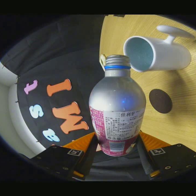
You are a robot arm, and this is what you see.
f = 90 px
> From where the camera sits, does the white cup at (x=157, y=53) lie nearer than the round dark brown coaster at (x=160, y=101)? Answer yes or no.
Yes.
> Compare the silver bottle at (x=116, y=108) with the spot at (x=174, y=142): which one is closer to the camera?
silver bottle at (x=116, y=108)
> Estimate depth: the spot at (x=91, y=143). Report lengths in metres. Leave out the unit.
0.102
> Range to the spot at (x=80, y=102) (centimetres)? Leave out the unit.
65.0
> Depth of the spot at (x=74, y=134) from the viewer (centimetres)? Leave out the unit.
66.4
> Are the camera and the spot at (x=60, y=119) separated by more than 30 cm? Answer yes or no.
Yes.
